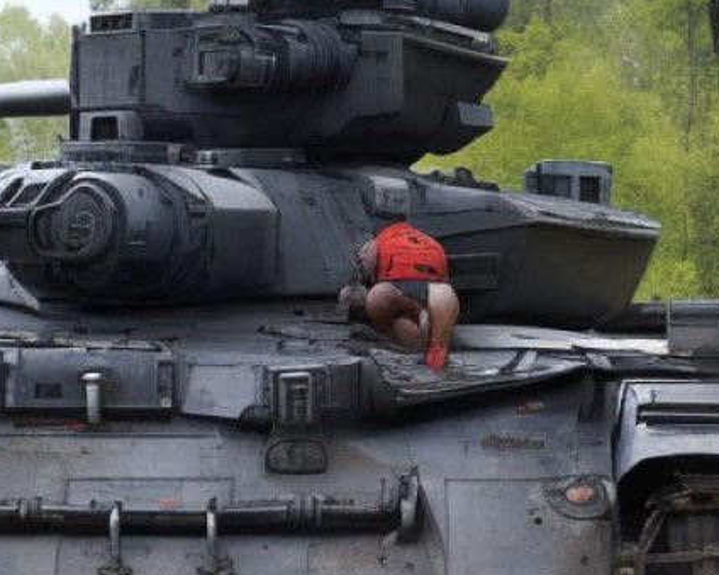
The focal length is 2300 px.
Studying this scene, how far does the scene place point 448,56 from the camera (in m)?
12.4

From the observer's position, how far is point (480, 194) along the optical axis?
1177 centimetres

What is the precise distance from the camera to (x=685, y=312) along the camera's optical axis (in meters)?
9.67

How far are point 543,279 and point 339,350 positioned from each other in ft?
6.57

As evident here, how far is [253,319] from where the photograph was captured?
10859mm

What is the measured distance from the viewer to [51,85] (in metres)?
14.3

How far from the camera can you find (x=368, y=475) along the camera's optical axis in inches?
369

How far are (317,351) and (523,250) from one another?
187 centimetres

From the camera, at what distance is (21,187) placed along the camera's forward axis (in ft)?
34.8

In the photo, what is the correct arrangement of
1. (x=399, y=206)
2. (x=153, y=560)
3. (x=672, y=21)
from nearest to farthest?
(x=153, y=560) → (x=399, y=206) → (x=672, y=21)

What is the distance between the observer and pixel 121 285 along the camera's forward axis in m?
10.4

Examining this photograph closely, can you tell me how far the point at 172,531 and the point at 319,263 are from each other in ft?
7.63

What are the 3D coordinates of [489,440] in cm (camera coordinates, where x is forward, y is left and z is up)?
(947, -53, -63)

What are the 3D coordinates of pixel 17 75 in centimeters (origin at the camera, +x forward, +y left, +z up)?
(6249, 933, 579)

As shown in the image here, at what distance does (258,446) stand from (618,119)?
80.6 feet

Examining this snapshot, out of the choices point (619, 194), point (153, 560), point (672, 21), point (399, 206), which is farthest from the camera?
point (672, 21)

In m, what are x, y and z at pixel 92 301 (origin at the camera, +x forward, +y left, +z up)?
(10.65, 1.24, -0.06)

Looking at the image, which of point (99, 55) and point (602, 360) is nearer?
point (602, 360)

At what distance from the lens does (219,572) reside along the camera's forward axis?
8.98 m

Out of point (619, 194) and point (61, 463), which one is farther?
point (619, 194)

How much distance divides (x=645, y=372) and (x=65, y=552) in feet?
8.28

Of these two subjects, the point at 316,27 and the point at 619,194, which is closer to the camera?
the point at 316,27

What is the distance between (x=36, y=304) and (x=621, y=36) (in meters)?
43.9
